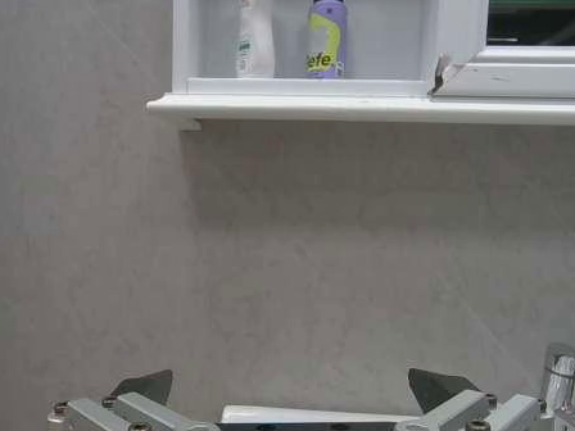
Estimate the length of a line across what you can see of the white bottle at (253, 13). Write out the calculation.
Physical size ≈ 3.8 cm
Edges: (238, 13), (272, 13)
Apparent size = 272 - 238 = 34 px
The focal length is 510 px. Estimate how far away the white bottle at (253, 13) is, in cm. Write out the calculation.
Distance = focal length × physical size / apparent size = 510 × 3.8 / 34 = 57.0 cm
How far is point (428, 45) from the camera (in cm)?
54.6
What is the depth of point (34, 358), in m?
0.694
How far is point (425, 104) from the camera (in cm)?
49.6
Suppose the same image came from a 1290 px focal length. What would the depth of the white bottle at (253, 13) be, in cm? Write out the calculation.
Distance = focal length × physical size / apparent size = 1290 × 3.8 / 34 = 144.2 cm
